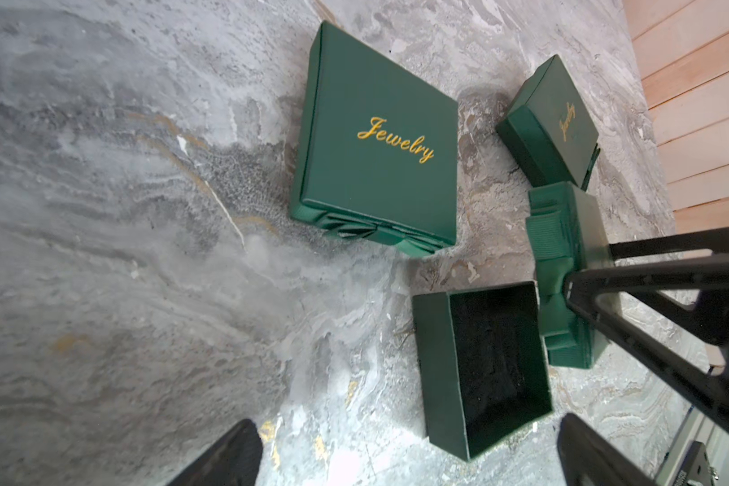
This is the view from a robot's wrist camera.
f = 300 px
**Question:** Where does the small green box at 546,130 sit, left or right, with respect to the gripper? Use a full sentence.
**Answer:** For alignment with the small green box at 546,130, the direction of travel is right.

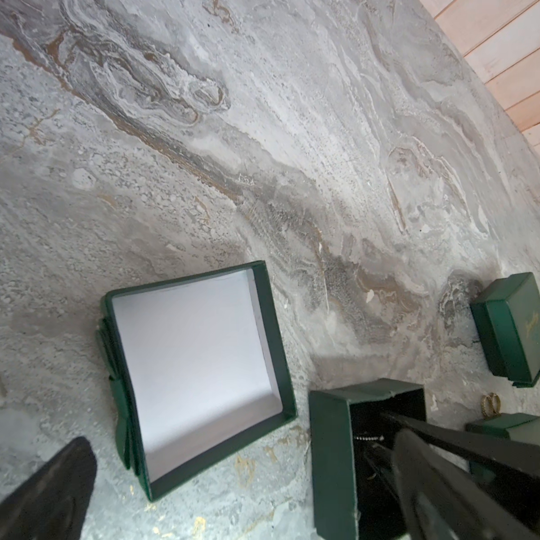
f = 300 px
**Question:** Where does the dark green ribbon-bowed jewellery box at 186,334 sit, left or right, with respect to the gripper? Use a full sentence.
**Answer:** For alignment with the dark green ribbon-bowed jewellery box at 186,334, the direction of travel is left.

